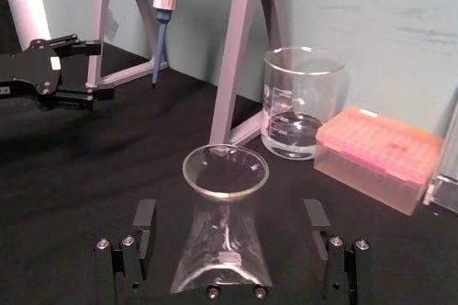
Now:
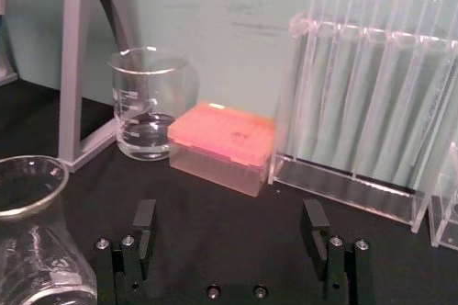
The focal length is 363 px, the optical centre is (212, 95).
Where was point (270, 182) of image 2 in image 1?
[426, 202]
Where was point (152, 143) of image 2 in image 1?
[294, 142]
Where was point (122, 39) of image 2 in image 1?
[276, 38]
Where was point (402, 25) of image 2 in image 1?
out of view
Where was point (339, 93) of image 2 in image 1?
out of view
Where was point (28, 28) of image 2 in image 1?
[183, 21]
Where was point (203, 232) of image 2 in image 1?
[352, 242]
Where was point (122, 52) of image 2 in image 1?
[275, 50]
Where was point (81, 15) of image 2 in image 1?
[246, 13]
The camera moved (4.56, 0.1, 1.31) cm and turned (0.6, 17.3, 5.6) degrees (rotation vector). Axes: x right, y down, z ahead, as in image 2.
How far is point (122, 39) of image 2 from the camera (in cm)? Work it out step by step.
Same point in image 1: (276, 38)
Lens distortion: small
With the camera's turn undone = (276, 38) rotated by (-0.6, -17.3, -5.6) degrees = (160, 42)
Disparity in x = 160 - 122 = 38 px
Pixels from centre = 160 - 212 = -52 px
Depth = (focal length * move right - pixels from centre * move ahead) / disparity = (363 * 4.56 - (-52) * 1.31) / 38 = (1655.28 - (-68.12)) / 38 = 1723.4 / 38 = 45.4 cm
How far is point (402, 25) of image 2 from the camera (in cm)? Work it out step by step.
Same point in image 1: out of view, so can't triangulate
Estimated depth ~ 33.7 cm
